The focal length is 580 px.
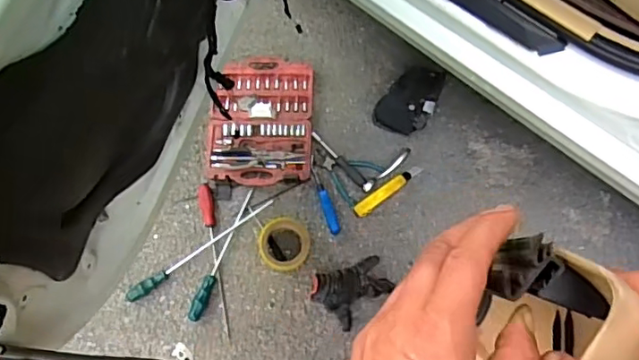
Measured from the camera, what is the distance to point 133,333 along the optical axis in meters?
1.22

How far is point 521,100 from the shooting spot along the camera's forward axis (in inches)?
42.31

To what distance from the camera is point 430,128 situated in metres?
1.30

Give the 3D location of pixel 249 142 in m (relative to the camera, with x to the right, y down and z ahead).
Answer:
(-0.154, -0.082, 1.272)

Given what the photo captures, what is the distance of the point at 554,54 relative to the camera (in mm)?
992

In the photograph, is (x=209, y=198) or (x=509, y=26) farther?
(x=209, y=198)

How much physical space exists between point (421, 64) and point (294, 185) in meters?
0.40

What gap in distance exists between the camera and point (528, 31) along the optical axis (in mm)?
1001

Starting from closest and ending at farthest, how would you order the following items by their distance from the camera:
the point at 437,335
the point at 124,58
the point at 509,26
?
the point at 437,335, the point at 124,58, the point at 509,26

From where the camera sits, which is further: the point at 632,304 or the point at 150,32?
the point at 150,32

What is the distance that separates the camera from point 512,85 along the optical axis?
1.07 metres

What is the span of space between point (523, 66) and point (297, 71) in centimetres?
50.6

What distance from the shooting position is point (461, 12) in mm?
1041

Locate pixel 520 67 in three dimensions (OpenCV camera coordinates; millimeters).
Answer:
(362, -202, 1043)

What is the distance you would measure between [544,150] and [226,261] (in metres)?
0.73

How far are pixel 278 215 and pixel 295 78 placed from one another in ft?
1.03

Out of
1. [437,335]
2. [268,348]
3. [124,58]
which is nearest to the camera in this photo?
[437,335]

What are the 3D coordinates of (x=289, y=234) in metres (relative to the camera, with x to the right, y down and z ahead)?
(-0.064, 0.116, 1.241)

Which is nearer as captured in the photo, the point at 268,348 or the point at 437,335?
the point at 437,335

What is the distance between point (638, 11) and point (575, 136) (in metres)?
0.23

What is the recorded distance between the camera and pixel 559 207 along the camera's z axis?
1247 mm

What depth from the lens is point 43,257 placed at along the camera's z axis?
2.089 ft

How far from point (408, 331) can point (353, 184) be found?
99.3cm
